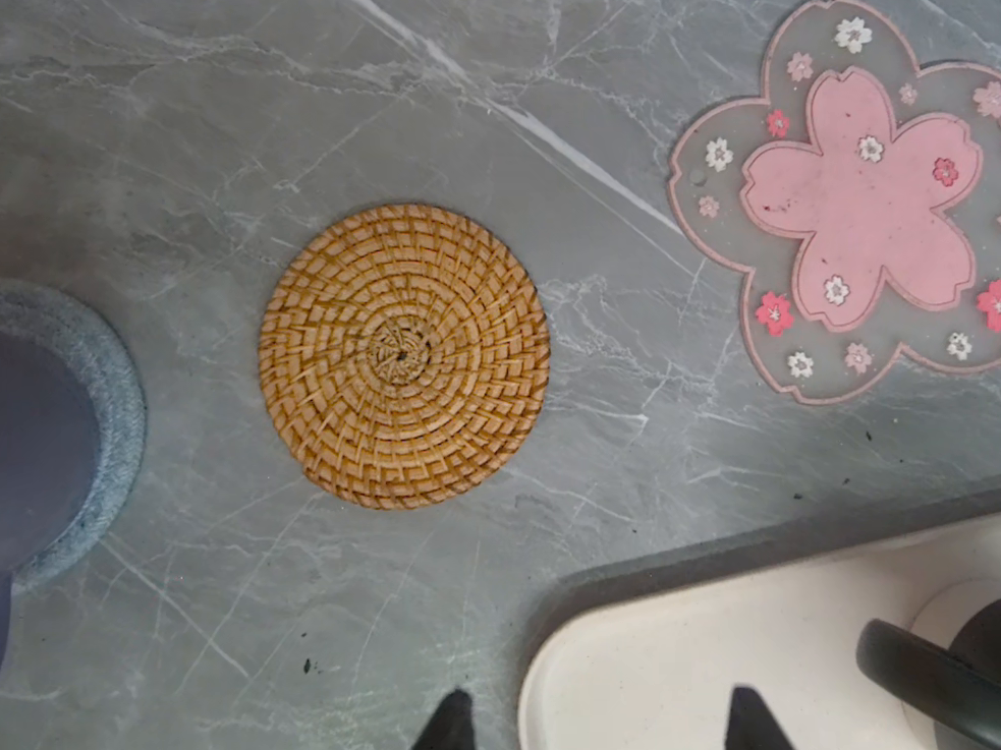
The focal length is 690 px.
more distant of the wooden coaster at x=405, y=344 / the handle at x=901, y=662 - The wooden coaster
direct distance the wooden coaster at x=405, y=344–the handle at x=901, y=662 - 0.190 m
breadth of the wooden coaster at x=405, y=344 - 0.107 m
